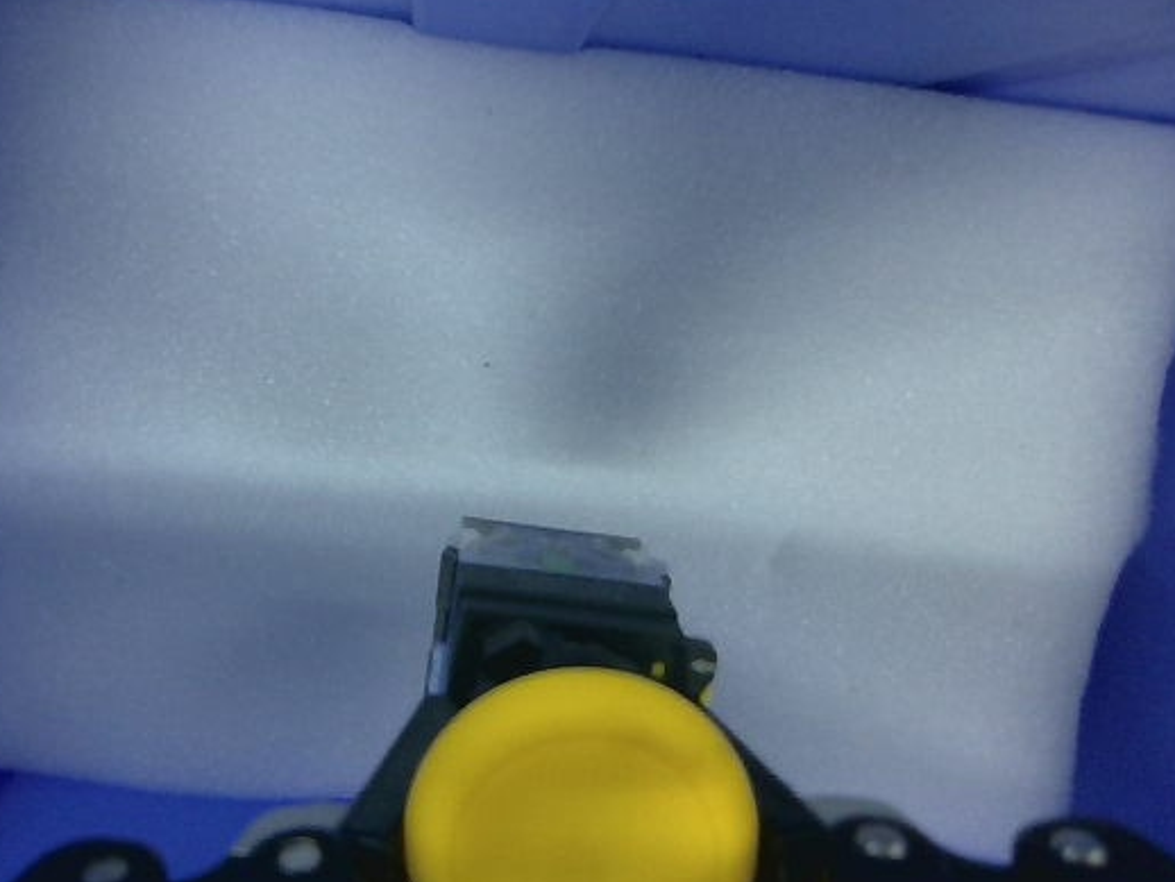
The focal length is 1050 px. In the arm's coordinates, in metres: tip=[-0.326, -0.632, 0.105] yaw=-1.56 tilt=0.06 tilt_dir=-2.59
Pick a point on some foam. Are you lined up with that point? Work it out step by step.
Foam: pixel (320, 289)
Going straight down, the gripper lands at: (523, 583)
Error right in the image ≈ -0.042 m
Error up in the image ≈ 0.066 m
Image right, in the arm's axes = (cos(yaw), sin(yaw)) = (cos(-1.56), sin(-1.56)) = (0.011, -1.000)
Image up, in the arm's axes = (-sin(yaw), cos(yaw)) = (1.000, 0.011)
Move = error right × image right + error up × image up = -0.042 × (0.011, -1.000) + 0.066 × (1.000, 0.011) = (0.066, 0.043) m
Goal = tip + move = (-0.326, -0.632) + (0.066, 0.043) = (-0.260, -0.589) m
Distance to move = √(0.066² + 0.043²) = 0.079 m
Lined up (within 0.02 m)? 0.079 ≥ 0.02, so no
